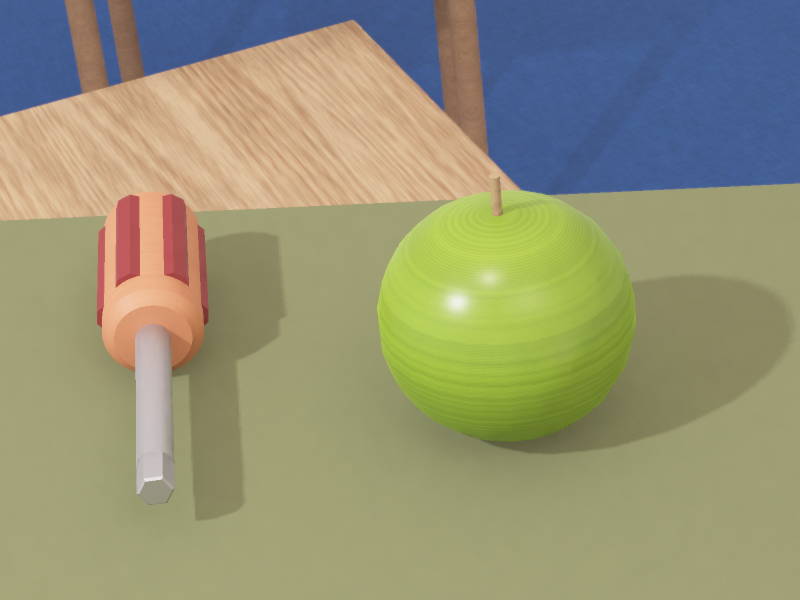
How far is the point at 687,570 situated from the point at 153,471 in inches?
4.85

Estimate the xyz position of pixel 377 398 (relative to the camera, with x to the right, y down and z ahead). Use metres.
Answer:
(-0.006, 0.024, 0.604)

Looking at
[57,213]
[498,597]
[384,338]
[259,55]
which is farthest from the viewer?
[259,55]

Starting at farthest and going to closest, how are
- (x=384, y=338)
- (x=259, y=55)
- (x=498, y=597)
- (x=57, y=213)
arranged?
(x=259, y=55) → (x=57, y=213) → (x=384, y=338) → (x=498, y=597)

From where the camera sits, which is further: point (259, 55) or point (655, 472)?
point (259, 55)

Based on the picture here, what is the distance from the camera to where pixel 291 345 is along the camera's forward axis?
0.628 metres

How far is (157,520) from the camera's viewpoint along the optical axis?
1.873 ft

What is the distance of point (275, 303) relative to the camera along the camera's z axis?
25.40 inches

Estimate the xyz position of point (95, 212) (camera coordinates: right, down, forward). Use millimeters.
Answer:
(-164, -47, 1315)

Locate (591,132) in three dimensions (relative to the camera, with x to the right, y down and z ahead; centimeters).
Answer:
(22.9, -20.1, 291.6)

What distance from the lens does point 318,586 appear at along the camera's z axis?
1.787ft

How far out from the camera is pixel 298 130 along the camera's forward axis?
4.495 feet

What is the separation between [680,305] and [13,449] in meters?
0.173

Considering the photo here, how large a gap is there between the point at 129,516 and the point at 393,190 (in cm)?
74.1

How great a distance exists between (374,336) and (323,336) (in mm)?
13

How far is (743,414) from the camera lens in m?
0.584

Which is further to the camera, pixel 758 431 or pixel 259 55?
pixel 259 55

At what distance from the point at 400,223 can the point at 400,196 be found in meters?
0.625

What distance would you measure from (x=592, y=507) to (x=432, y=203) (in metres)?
0.147

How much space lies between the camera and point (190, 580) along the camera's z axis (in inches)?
21.69

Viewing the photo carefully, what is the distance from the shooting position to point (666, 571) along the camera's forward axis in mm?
538

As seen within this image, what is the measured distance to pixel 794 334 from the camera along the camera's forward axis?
2.001 feet

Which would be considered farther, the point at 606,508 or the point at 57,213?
the point at 57,213
